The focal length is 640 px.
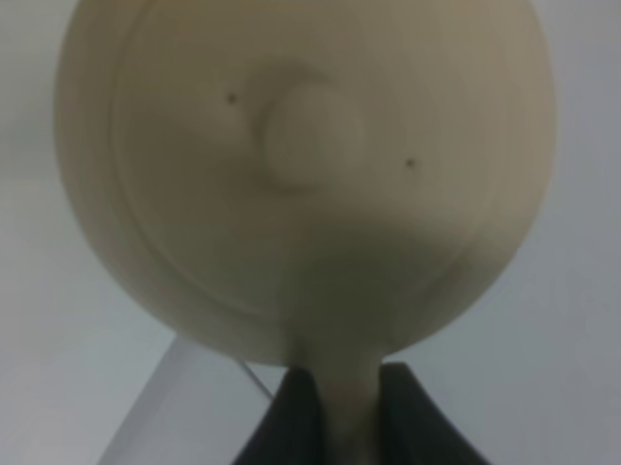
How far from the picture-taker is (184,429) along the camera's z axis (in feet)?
1.30

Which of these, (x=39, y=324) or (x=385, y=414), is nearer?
(x=385, y=414)

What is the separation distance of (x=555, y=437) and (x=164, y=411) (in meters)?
0.22

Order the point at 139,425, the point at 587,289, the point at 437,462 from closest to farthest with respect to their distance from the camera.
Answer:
the point at 437,462 → the point at 587,289 → the point at 139,425

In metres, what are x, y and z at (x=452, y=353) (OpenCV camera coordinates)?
(0.068, 0.058, 0.310)

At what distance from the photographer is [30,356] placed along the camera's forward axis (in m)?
0.29

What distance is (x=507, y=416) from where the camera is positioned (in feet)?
1.01

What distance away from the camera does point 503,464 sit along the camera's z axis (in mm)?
315

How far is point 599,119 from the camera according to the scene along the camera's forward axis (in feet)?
0.83

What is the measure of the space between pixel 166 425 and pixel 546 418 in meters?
0.22

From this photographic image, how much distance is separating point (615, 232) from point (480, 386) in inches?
3.75

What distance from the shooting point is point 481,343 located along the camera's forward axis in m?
0.30

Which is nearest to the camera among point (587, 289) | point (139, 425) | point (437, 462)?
point (437, 462)

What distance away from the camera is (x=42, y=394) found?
322 millimetres

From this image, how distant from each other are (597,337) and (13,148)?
250mm

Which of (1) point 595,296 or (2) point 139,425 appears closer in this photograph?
(1) point 595,296

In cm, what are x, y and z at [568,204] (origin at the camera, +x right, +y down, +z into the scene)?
(10.6, -1.1, 26.7)

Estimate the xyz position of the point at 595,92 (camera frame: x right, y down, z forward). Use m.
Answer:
(0.110, -0.054, 0.249)

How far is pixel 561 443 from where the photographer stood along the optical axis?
0.30 metres

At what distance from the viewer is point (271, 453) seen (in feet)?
0.29

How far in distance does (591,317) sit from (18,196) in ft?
0.79

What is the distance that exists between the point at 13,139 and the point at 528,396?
9.63 inches
